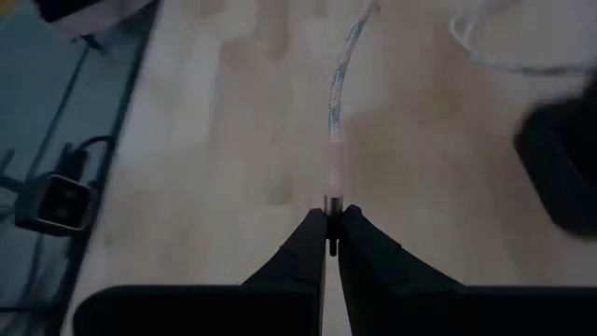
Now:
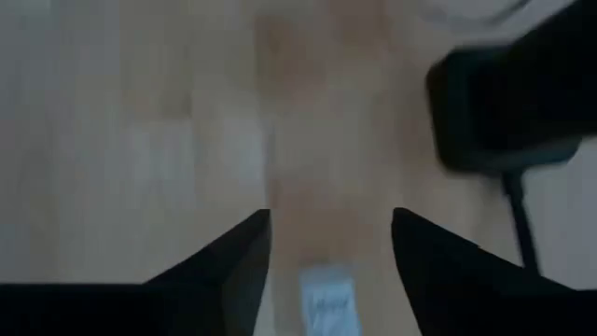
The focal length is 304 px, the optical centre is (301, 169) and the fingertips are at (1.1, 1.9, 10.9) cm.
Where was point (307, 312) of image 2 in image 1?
out of view
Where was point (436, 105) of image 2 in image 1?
[529, 164]
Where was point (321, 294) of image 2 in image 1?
out of view
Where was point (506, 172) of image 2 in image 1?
out of view
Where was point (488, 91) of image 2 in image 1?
[579, 133]
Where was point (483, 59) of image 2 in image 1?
[564, 111]
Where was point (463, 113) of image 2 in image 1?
[559, 162]
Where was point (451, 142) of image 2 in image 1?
[558, 196]
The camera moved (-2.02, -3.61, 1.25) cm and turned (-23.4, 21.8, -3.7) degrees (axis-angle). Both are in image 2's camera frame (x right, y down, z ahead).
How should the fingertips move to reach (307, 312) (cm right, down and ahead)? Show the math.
Same point in image 1: out of view, so can't triangulate
Depth ≈ 15.0 cm
Right of the camera = (x - centre x) × depth / focal length = (307 - 301) × 15.0 / 304 = 0.3 cm
Down from the camera = (y - centre y) × depth / focal length = (312 - 169) × 15.0 / 304 = 7.1 cm
Offset = (right, down, depth) - fingertips = (0.3, 7.1, 15.0) - (1.1, 1.9, 10.9) = (-0.8, 5.2, 4.1) cm
Is that point where the fingertips would close? no
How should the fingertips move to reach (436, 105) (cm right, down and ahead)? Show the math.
Same point in image 1: (529, 164)
Lens distortion: small
Without the rotation = (529, 164) rotated by (23.4, -21.8, 3.7) degrees = (396, 54)
Shift in y = 54 - 105 = -51 px
Pixels from centre = 54 - 169 = -115 px
Depth = (focal length × move down - pixels from centre × move ahead) / shift = (304 × (-3.61) - (-115) × 1.25) / (-51) = (-1097.44 - (-143.75)) / (-51) = -953.69 / (-51) = 18.7 cm
Right of the camera = (x - centre x) × depth / focal length = (436 - 301) × 18.7 / 304 = 8.3 cm
Down from the camera = (y - centre y) × depth / focal length = (105 - 169) × 18.7 / 304 = -3.9 cm
Offset = (right, down, depth) - fingertips = (8.3, -3.9, 18.7) - (1.1, 1.9, 10.9) = (7.2, -5.8, 7.8) cm
Is that point where the fingertips would close? no
